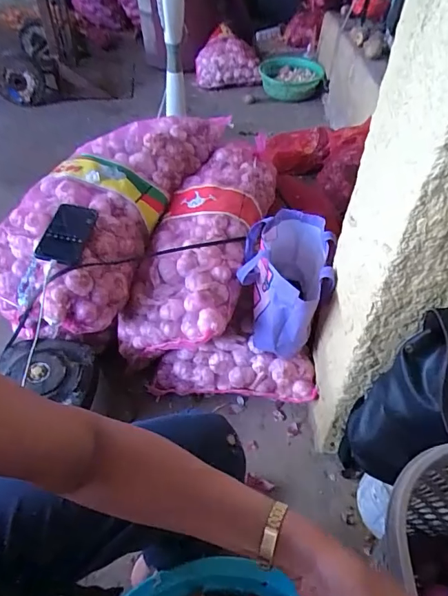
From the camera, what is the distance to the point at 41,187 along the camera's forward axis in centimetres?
98.6

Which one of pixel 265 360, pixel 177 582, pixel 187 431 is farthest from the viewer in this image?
pixel 265 360

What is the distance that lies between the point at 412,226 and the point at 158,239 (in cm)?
59.6

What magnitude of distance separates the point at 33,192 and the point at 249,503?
889 mm

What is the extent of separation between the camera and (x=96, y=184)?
96.8 centimetres

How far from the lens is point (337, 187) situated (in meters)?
1.431

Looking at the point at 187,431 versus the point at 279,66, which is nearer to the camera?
the point at 187,431

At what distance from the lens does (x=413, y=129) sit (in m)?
0.493

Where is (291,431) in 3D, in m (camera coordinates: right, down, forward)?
(0.148, 0.291, 0.955)

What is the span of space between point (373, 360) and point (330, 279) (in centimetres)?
16.6

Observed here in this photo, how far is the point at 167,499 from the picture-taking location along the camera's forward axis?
0.365 m

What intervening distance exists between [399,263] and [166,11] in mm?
1289

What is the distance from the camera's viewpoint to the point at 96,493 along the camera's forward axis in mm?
376

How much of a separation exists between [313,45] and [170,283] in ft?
6.485

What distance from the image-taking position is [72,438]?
0.355 m

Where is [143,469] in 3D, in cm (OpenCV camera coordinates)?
(-6.8, 14.5, 37.0)

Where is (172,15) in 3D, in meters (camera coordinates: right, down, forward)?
(-0.172, -0.946, 1.464)

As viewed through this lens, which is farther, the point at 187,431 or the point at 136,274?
the point at 136,274

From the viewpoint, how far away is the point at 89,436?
36.8cm

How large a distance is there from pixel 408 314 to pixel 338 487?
1.497ft

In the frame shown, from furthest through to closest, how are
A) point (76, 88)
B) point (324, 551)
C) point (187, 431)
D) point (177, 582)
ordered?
point (76, 88)
point (177, 582)
point (187, 431)
point (324, 551)

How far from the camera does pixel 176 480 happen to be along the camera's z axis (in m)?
0.368

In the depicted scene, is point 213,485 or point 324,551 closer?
point 324,551
